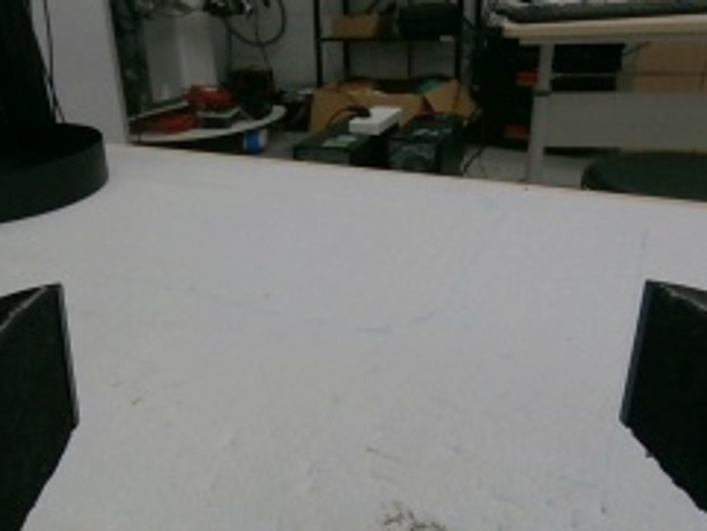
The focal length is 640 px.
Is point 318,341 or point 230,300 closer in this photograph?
point 318,341

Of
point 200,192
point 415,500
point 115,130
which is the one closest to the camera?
point 415,500

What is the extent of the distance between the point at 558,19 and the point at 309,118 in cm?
169.1

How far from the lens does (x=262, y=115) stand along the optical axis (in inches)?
111.58

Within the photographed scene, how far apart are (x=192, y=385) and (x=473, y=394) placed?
0.098 metres

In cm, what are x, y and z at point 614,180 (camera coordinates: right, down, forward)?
(43.5, -14.2, 113.5)

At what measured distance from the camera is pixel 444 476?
18.4 cm

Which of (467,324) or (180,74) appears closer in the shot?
(467,324)

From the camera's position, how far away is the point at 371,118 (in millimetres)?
1824

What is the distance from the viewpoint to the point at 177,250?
337 millimetres

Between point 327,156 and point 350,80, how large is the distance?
1529 millimetres

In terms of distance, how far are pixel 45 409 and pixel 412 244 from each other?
26.5 cm

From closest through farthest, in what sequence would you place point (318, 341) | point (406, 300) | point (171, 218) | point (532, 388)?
point (532, 388), point (318, 341), point (406, 300), point (171, 218)

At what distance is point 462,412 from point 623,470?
49mm

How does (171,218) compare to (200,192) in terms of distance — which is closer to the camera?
(171,218)

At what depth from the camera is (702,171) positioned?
1166 millimetres

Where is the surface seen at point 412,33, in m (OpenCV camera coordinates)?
(0.253, -1.037, 2.944)

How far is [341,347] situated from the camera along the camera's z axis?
0.248m

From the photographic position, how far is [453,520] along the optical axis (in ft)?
0.557

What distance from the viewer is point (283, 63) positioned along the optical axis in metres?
3.205

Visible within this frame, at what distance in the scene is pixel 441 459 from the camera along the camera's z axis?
191 mm

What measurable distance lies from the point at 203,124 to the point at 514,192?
2458 millimetres

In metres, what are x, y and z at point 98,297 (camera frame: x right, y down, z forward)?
(-0.120, 0.015, 0.288)
